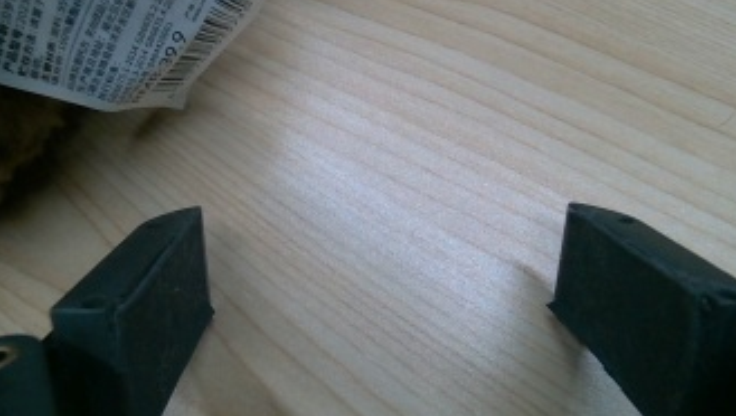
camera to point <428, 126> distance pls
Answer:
roughly 12.7 cm
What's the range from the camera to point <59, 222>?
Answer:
roughly 10.9 cm
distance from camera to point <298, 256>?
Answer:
roughly 10.8 cm
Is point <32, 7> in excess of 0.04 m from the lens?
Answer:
yes
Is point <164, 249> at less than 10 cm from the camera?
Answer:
yes
